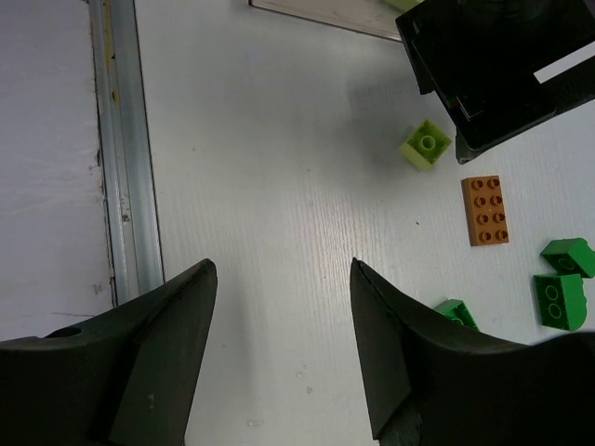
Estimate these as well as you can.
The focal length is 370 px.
From the viewpoint of someone facing the lens, which side is the green square brick at x=571, y=255 on when compared to the green lego at x=429, y=143, left or right? left
Which direction, right or left in the image, do you nudge the green square brick at x=571, y=255 to move it farther from the green lego at x=429, y=143? right
Using top-left origin pixel coordinates, which of the green lego at x=429, y=143 or the green square brick at x=571, y=255 has the maximum vertical coordinate? the green square brick
If someone wants to set a spoon beside the orange-brown lego at x=484, y=203 on the side opposite the gripper, which side, left or right, in the camera's view should they use? right
If the orange-brown lego at x=484, y=203 slid straight away from the gripper, which way would it move across this image, right or left? right
If someone viewed this photo upside down, would the green lego at x=429, y=143 look lower than the green square brick at x=571, y=255 to them? yes
